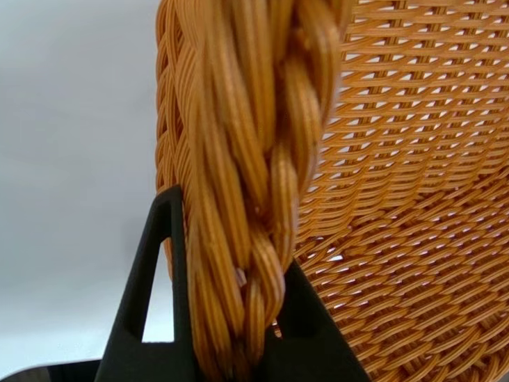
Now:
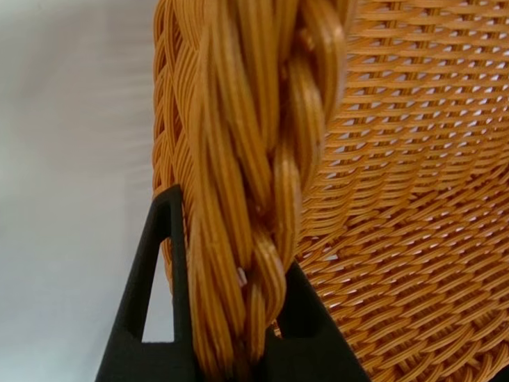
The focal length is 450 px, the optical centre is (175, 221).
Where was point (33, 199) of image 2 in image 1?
[101, 140]
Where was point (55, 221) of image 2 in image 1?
[107, 162]
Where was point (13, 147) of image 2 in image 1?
[105, 99]
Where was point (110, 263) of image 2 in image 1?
[128, 210]
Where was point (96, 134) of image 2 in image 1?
[154, 113]
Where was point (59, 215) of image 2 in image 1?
[111, 159]
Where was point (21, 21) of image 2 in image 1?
[141, 24]
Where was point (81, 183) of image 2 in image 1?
[133, 142]
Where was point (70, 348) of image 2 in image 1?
[77, 267]
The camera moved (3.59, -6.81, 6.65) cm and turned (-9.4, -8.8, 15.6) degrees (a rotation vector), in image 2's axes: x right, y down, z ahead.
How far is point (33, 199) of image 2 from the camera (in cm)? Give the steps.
Match in image 1: (101, 140)
Lens distortion: small
Corrected for the turn = (101, 140) rotated by (9.4, 8.8, -15.6) degrees = (139, 78)
Shift in y = 78 - 199 = -121 px
Pixels from centre = 78 - 221 = -143 px
Depth = (focal length × move down - pixels from centre × move ahead) / shift = (450 × (-6.81) - (-143) × 6.65) / (-121) = (-3064.5 - (-950.95)) / (-121) = -2113.55 / (-121) = 17.5 cm
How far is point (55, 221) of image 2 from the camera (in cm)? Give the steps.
Match in image 1: (107, 162)
Lens distortion: small
Corrected for the turn = (107, 162) rotated by (9.4, 8.8, -15.6) degrees = (151, 99)
Shift in y = 99 - 221 = -122 px
Pixels from centre = 99 - 221 = -122 px
Depth = (focal length × move down - pixels from centre × move ahead) / shift = (450 × (-6.81) - (-122) × 6.65) / (-122) = (-3064.5 - (-811.3)) / (-122) = -2253.2 / (-122) = 18.5 cm
